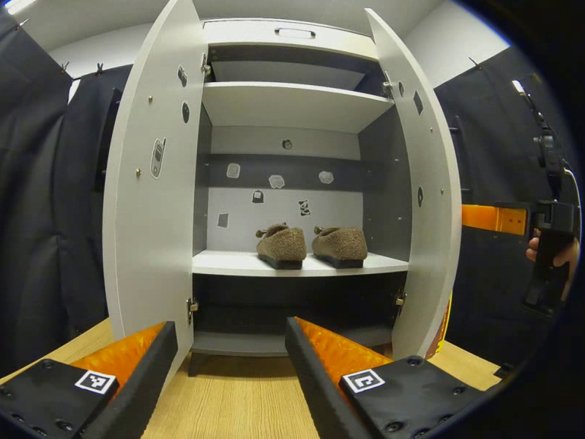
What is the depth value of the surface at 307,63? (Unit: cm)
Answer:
about 55.2 cm
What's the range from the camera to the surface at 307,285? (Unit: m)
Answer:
about 0.740 m
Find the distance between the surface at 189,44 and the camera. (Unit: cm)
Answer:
about 28.2 cm
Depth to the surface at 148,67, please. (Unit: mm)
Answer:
about 161 mm
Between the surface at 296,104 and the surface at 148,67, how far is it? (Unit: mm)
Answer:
about 456 mm
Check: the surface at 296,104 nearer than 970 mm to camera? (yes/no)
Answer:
yes
